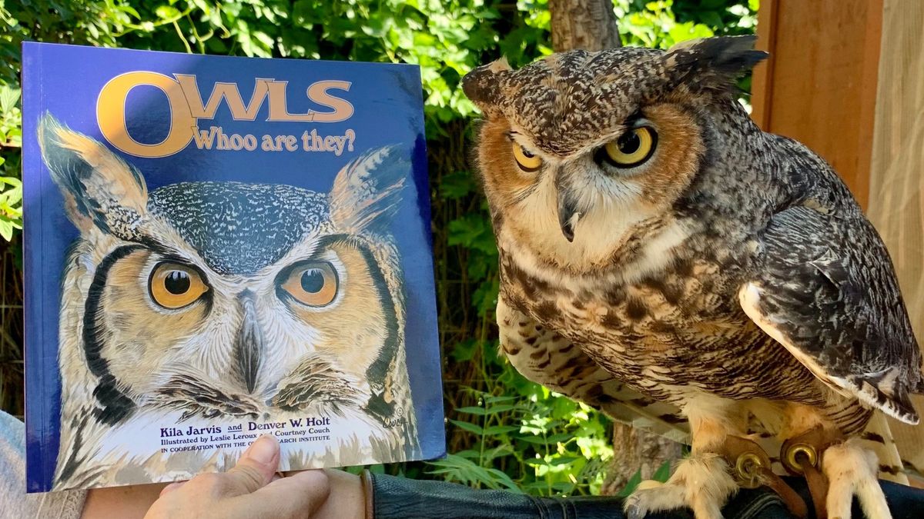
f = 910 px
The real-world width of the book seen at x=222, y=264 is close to 24 cm.
